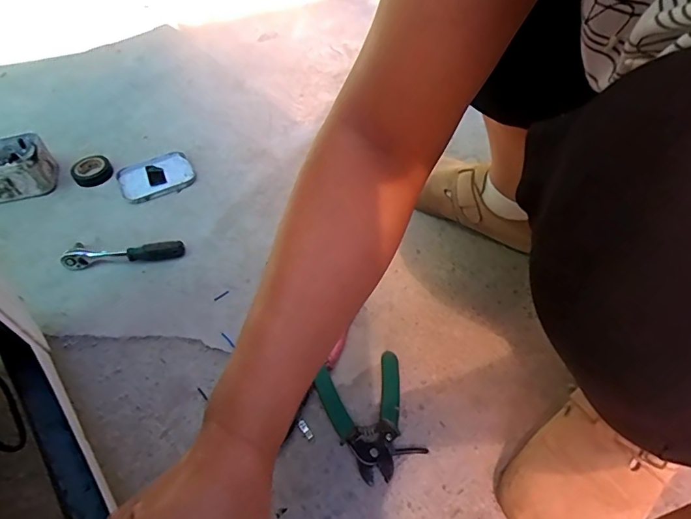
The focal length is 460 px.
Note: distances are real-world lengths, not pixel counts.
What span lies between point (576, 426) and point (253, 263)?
1.317 ft

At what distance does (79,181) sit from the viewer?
0.680 m

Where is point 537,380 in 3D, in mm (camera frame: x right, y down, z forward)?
(208, 131, 495)

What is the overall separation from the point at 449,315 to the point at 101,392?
0.401 m

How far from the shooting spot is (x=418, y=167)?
0.999 ft

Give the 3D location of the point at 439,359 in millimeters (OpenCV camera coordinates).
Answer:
(105, 113, 515)

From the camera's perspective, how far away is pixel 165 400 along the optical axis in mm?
490

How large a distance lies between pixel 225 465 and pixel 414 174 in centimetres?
20.8

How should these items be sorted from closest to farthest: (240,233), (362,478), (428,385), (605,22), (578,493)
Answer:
1. (605,22)
2. (578,493)
3. (362,478)
4. (428,385)
5. (240,233)

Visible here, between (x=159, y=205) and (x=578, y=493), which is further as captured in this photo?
(x=159, y=205)

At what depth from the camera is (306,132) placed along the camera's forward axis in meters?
0.765

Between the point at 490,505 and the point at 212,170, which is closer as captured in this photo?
the point at 490,505

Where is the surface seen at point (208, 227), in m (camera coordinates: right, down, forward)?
(-0.192, -0.044, 0.639)

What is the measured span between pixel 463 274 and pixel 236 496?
42.0 centimetres

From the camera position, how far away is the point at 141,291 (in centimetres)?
57.0

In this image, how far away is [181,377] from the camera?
0.505 metres

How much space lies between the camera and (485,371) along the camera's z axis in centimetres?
50.2

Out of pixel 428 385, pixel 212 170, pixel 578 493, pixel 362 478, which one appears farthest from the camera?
pixel 212 170

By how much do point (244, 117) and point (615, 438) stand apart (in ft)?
2.265

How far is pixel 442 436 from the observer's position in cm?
46.3

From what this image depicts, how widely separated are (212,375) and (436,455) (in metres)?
0.252

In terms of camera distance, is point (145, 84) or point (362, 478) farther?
point (145, 84)

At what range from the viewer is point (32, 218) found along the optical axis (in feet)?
2.105
